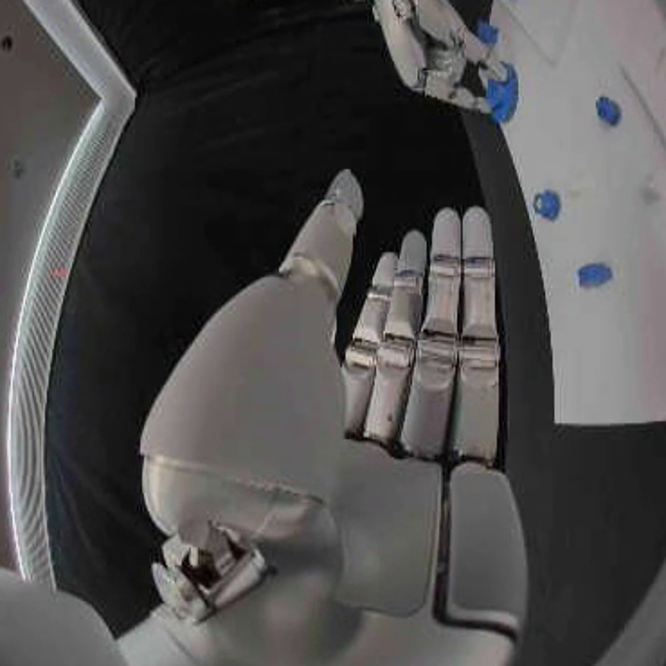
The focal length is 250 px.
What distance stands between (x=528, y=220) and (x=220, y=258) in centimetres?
72.5

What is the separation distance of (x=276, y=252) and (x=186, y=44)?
4.336 ft

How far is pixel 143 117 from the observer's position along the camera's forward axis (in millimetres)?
941

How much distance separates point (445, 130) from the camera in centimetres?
65.3

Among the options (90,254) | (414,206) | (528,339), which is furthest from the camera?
(90,254)

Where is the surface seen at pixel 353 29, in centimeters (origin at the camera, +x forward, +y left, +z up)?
(83.1, -13.2, 117.2)

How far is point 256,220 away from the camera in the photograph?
677 millimetres

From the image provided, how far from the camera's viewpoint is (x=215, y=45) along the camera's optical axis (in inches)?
35.00

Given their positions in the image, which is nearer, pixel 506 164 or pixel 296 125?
pixel 506 164

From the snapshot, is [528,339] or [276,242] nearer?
[528,339]

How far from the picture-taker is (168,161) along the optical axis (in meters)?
0.81

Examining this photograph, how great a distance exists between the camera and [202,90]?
876 millimetres

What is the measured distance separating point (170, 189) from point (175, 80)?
2.727ft

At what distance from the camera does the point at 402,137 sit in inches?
26.19

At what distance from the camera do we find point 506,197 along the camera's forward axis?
0.26m

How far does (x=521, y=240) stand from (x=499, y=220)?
0.06 meters

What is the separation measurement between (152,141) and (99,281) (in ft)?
2.06

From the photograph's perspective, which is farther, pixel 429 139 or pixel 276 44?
pixel 276 44

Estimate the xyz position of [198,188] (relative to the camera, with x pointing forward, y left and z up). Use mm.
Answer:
(743, 484, 413)

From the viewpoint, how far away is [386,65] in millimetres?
748

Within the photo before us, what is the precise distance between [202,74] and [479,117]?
55.51 inches

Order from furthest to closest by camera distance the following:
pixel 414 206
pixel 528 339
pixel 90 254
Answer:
pixel 90 254
pixel 414 206
pixel 528 339

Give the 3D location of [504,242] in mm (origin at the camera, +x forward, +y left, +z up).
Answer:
(282, -236, 91)
